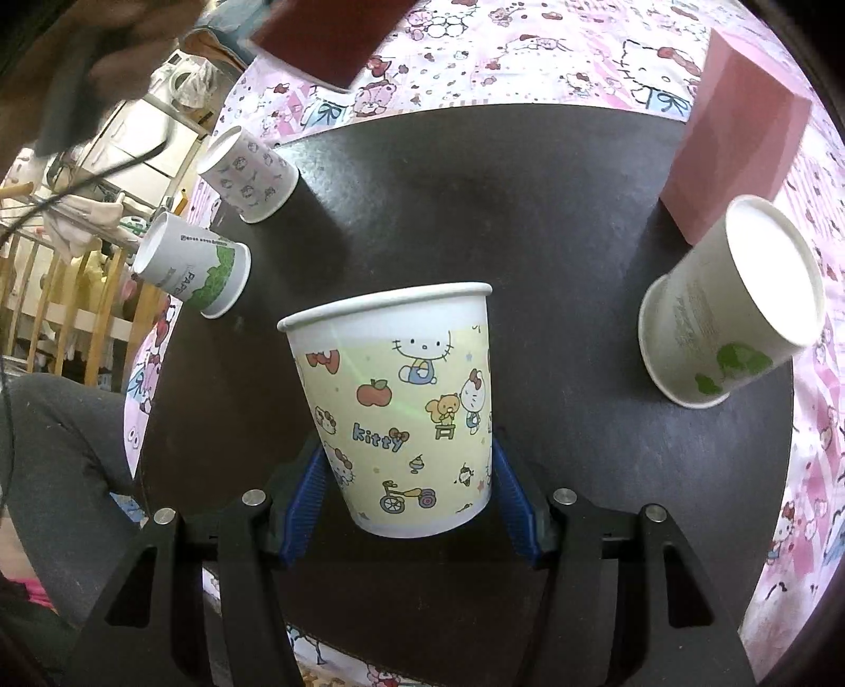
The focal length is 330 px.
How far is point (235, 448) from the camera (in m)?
0.20
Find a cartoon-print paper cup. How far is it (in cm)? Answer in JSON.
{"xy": [394, 368], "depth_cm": 8.0}
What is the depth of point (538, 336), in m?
0.15
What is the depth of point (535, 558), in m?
0.06
